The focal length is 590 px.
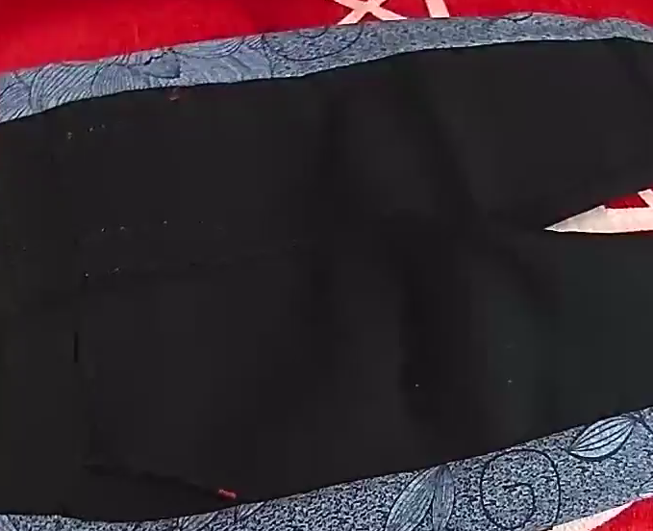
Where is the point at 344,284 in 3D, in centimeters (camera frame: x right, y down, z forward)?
(1.0, 1.0, 32.7)

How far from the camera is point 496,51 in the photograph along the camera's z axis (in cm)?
42.1

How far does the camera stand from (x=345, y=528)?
27.4 centimetres

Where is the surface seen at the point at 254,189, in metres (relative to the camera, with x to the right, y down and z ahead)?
(-0.042, -0.045, 0.352)

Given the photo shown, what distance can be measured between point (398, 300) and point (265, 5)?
0.945ft

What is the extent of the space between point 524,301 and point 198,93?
0.804ft

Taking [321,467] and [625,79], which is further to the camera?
[625,79]

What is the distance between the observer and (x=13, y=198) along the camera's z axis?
331 millimetres

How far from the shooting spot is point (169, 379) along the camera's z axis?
0.293m

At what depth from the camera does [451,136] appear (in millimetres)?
380

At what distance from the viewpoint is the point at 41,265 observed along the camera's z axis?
0.313 meters

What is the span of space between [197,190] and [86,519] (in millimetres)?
195

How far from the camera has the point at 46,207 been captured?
33.0 cm

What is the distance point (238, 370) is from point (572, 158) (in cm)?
26.1

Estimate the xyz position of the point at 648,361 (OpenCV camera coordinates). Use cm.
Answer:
(19.5, 4.9, 31.9)

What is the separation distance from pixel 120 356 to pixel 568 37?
414 millimetres

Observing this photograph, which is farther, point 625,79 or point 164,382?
point 625,79

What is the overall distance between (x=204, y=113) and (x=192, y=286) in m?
0.126

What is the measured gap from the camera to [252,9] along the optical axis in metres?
0.461

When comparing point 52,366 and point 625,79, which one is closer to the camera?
point 52,366

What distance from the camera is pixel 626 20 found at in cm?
45.5
